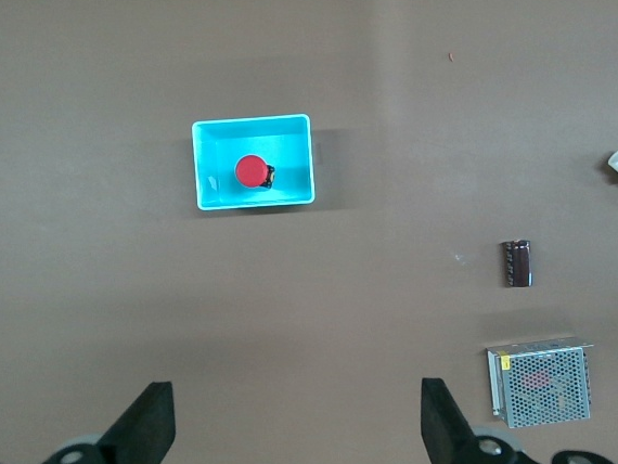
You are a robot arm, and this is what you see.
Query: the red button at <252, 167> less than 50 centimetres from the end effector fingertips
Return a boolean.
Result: True
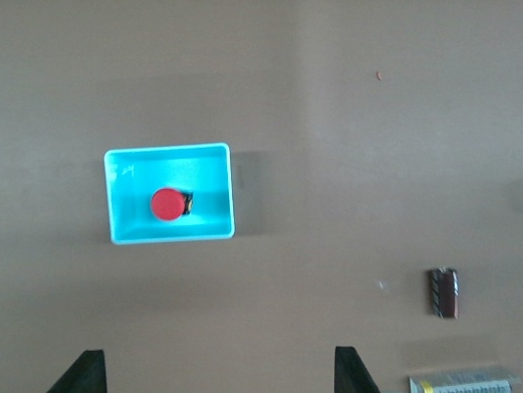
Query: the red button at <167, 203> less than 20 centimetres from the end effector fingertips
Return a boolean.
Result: False
